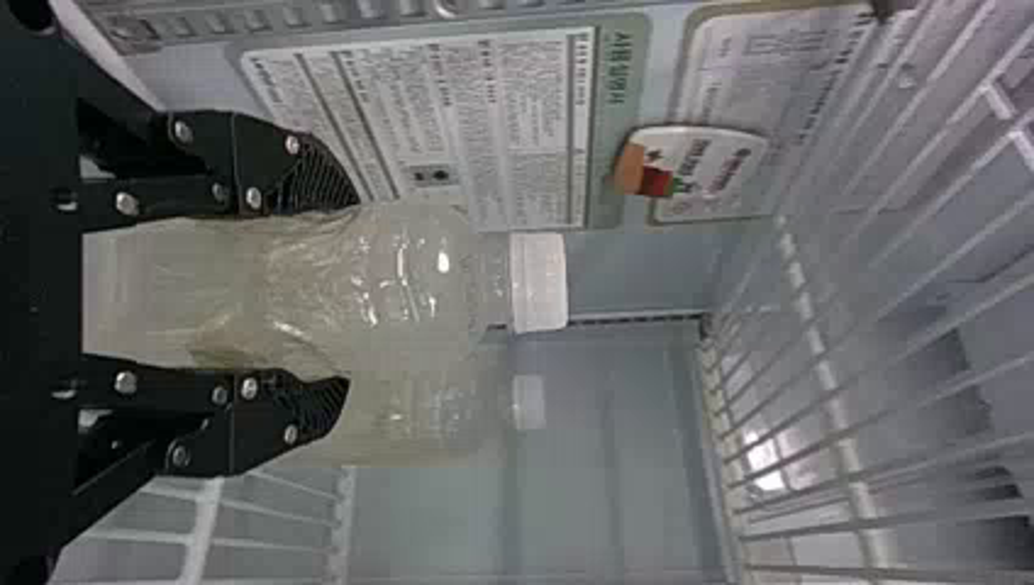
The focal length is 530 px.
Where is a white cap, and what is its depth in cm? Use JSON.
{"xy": [537, 252], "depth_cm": 16.0}
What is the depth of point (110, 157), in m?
0.115
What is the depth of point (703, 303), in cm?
40.5
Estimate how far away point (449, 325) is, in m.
0.150
